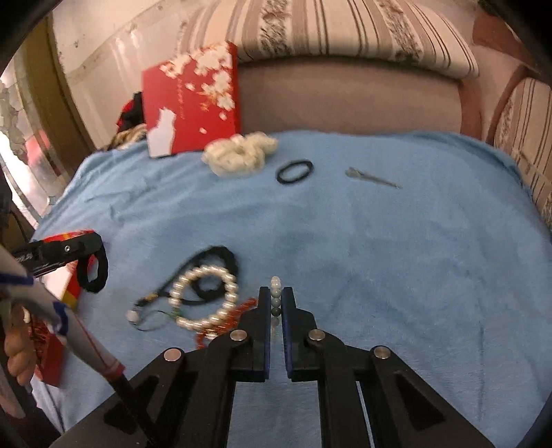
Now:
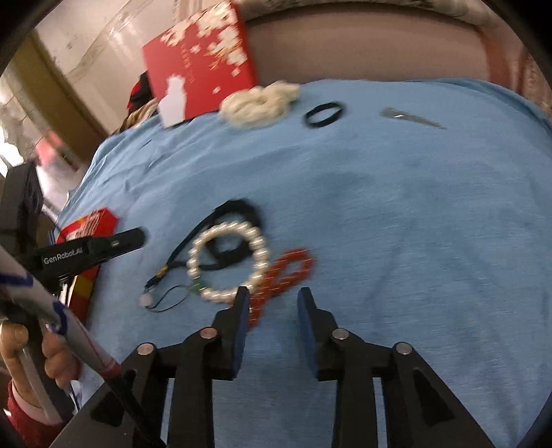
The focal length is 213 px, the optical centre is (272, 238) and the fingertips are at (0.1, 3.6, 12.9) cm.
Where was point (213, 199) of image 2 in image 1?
[192, 241]
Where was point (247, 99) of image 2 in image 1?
[229, 147]
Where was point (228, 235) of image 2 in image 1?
[211, 276]
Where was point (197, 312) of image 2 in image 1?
[175, 336]
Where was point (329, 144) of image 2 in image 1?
[295, 203]
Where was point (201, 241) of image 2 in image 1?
[187, 277]
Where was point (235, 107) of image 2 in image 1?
[218, 154]
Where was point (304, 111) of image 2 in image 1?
[278, 165]
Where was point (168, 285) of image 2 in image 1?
[152, 309]
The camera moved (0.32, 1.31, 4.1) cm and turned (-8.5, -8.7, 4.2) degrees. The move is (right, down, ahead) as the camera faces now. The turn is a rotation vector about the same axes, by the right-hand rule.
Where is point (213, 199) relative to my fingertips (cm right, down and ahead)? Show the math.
Match in image 1: (192, 241)
Lens distortion: too large to triangulate
Estimated depth ≈ 20.4 cm
Right of the camera ≈ -6.0 cm
Down from the camera ≈ -3.9 cm
Offset = (right, down, depth) - fingertips = (-6.0, -3.9, 20.4) - (0.1, 3.6, 12.9) = (-6.1, -7.5, 7.5) cm
Between the fingers? no
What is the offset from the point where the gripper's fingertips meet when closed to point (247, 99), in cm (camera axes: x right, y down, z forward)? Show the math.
Match in image 1: (229, 147)
Lens distortion: too large to triangulate
Estimated depth ≈ 25.3 cm
Right of the camera ≈ -3.6 cm
Down from the camera ≈ -19.6 cm
Offset = (right, down, depth) - fingertips = (-3.6, -19.6, 25.3) - (0.1, 3.6, 12.9) = (-3.7, -23.2, 12.4) cm
Between the fingers? no
